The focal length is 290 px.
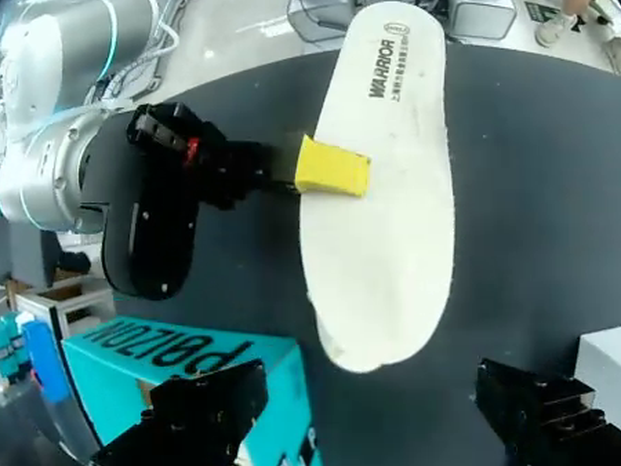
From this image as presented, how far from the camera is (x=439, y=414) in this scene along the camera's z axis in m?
0.30

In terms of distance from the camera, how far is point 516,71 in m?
0.26

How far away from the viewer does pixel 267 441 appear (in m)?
0.23

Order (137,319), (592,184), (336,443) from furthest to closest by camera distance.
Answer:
1. (137,319)
2. (336,443)
3. (592,184)

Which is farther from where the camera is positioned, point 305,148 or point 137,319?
point 137,319

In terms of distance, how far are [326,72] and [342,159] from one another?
0.25m

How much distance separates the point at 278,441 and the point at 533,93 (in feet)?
1.65

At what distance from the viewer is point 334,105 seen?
0.521 ft

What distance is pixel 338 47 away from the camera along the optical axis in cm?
96.7

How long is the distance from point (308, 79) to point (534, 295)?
0.39 metres

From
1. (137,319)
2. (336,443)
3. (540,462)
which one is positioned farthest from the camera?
(137,319)

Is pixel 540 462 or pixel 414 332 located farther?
pixel 414 332

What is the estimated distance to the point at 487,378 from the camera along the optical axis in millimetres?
78

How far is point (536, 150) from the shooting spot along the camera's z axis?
10.01 inches

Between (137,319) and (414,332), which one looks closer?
(414,332)

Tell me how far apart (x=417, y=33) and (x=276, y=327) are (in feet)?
1.15

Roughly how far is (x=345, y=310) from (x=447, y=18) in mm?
1138

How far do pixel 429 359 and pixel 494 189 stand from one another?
0.705ft

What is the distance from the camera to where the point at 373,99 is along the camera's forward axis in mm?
156

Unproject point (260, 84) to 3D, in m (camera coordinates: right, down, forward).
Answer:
(-0.078, -0.204, 0.364)

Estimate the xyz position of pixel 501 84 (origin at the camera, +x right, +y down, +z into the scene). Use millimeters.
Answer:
(216, -190, 264)

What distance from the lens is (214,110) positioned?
389 millimetres

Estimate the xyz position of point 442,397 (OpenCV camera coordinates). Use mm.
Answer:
(159, 208, 297)
